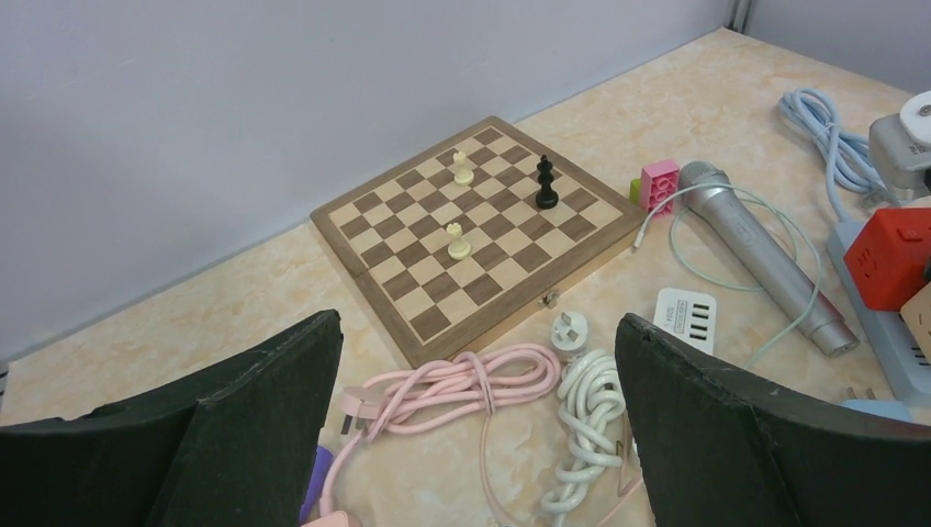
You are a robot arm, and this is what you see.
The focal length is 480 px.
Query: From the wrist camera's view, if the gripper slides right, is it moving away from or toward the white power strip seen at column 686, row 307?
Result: toward
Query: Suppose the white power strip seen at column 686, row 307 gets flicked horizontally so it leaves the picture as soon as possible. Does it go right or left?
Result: right
